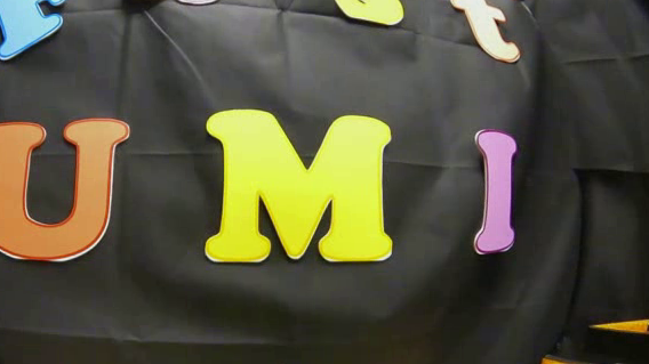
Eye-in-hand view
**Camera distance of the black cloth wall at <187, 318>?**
540 millimeters.

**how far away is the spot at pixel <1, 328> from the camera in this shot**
405 millimeters.

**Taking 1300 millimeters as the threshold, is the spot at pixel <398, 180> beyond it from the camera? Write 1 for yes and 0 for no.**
0

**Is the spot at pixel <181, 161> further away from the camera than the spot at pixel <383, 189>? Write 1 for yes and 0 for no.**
0

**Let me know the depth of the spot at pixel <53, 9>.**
553 millimeters.

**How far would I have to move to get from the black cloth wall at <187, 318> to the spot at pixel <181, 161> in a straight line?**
311 millimeters.

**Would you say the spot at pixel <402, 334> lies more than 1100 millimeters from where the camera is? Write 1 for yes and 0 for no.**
0

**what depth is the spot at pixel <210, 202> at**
593 millimeters.

